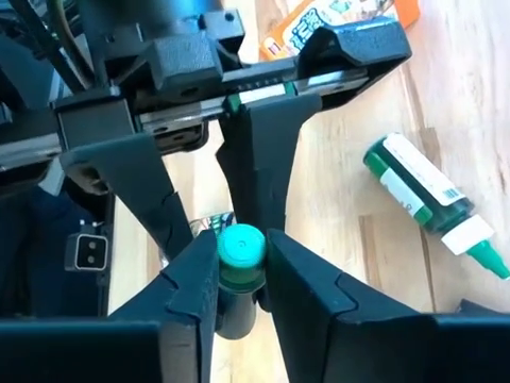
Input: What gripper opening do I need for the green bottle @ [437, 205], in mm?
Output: Around 33 mm
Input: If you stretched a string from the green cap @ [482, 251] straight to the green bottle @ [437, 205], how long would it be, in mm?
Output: Around 38 mm
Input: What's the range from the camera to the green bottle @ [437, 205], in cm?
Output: Around 23.0 cm
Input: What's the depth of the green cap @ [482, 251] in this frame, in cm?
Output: Around 21.9 cm
